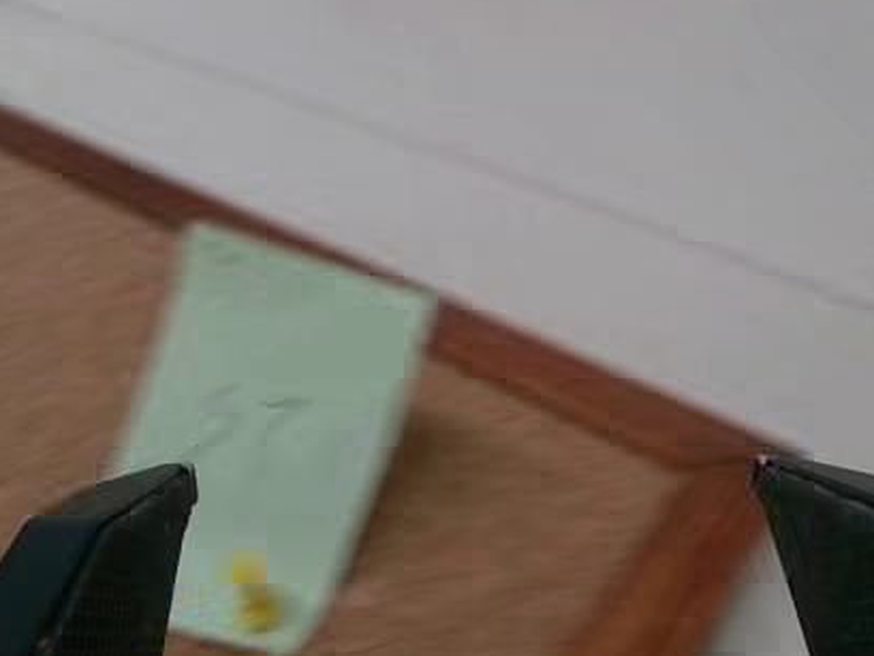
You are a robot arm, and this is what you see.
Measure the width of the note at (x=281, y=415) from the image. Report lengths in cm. ~4.9 cm
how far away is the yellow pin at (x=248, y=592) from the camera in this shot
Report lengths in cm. ~15.1 cm
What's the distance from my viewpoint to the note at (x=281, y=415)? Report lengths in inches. ~6.2 in
